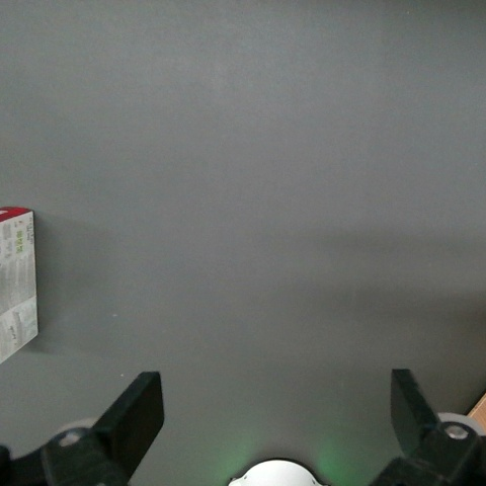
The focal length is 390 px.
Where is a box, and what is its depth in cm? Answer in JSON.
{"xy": [6, 270], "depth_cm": 55.1}
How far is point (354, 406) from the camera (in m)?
0.675
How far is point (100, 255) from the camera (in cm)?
60.6
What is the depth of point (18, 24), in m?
0.513
